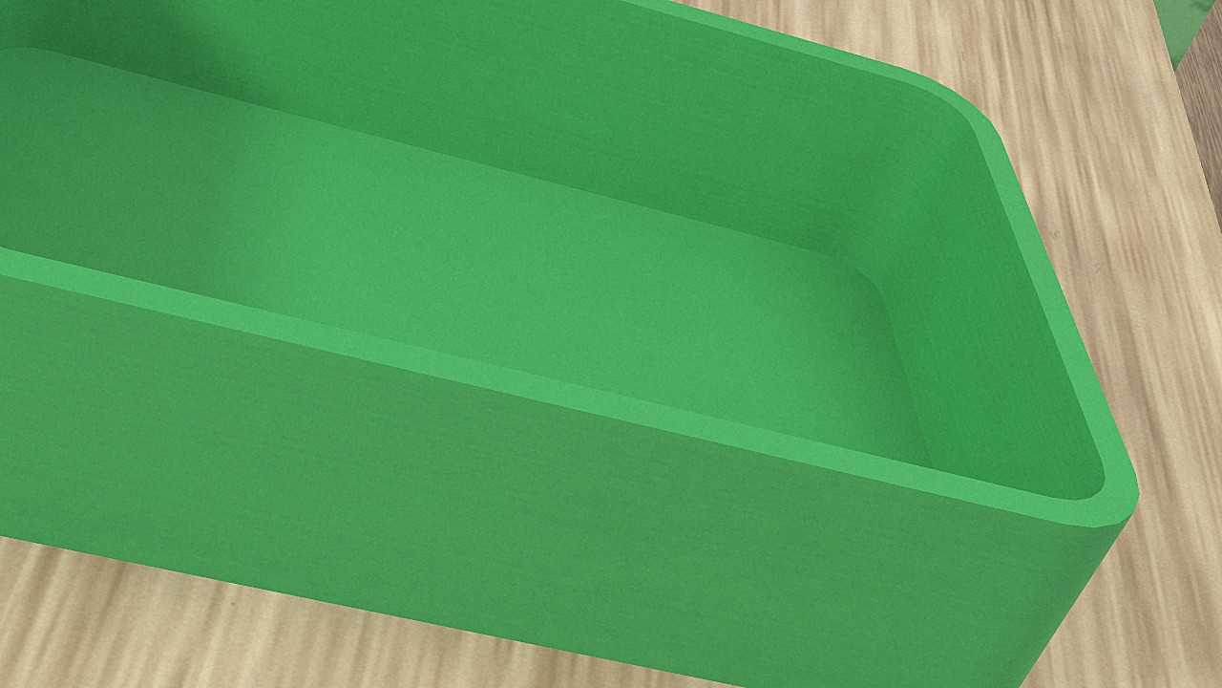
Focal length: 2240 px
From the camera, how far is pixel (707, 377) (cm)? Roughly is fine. Approximately 40 cm
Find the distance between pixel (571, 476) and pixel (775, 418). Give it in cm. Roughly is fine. Approximately 9 cm
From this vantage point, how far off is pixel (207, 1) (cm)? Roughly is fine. Approximately 40 cm
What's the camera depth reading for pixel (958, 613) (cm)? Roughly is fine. Approximately 34 cm
